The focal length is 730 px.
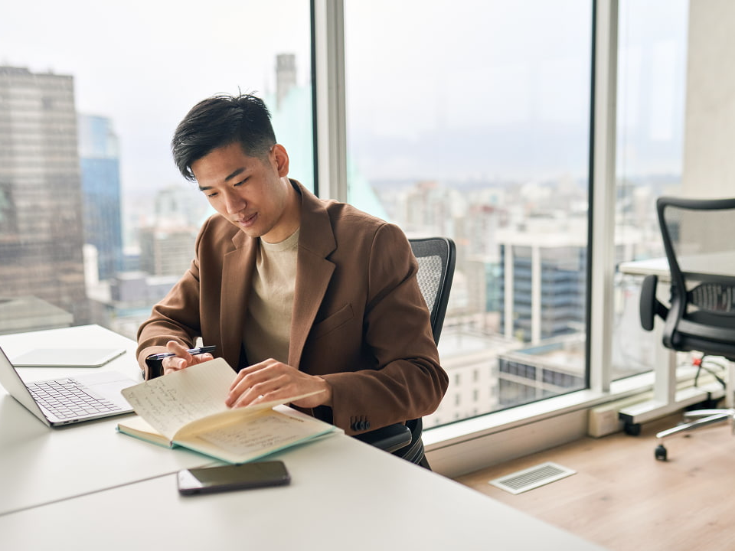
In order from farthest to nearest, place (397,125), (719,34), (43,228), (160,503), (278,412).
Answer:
(719,34) → (397,125) → (43,228) → (278,412) → (160,503)

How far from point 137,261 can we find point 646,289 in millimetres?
2086

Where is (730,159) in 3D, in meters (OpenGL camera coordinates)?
(2.07, 0.66, -4.15)

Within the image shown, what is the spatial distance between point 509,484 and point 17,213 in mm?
1971

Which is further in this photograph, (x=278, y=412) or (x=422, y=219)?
(x=422, y=219)

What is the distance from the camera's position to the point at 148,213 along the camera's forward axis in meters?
2.20

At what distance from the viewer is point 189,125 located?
1.46 metres

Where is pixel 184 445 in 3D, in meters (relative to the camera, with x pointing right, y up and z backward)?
(-0.28, -0.26, -1.10)

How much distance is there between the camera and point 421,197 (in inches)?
109

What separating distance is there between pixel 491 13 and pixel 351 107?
84 centimetres

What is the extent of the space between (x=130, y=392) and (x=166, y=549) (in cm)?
42

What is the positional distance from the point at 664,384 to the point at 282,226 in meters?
2.54

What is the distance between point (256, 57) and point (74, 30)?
0.56 m

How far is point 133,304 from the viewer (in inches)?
87.5

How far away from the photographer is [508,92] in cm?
305

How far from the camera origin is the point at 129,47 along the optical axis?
210 cm

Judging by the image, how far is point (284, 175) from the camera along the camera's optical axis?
161 centimetres

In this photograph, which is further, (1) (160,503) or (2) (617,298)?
(2) (617,298)

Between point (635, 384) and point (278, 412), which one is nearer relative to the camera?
point (278, 412)

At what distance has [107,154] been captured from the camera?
6.93 ft

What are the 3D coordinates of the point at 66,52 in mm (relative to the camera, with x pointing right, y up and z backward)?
(-831, 615, -2005)

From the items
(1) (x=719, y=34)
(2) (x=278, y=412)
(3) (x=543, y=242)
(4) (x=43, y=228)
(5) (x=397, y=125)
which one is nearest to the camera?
(2) (x=278, y=412)

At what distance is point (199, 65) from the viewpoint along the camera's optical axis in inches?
87.8
